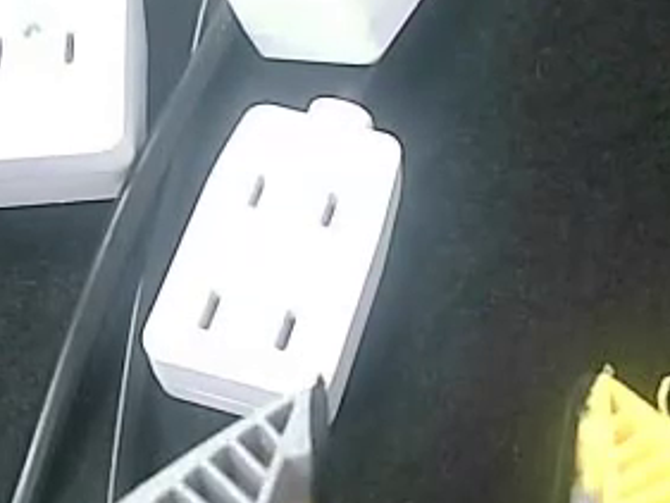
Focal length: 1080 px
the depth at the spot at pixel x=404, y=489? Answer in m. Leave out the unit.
0.172
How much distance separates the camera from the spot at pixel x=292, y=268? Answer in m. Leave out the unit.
0.163
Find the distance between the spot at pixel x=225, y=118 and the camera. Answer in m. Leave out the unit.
0.201
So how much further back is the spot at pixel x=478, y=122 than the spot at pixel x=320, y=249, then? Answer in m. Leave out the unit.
0.038
